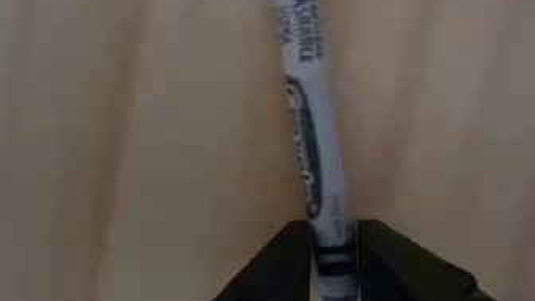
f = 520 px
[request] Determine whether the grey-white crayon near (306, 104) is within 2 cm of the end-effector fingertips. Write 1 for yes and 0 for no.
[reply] 0
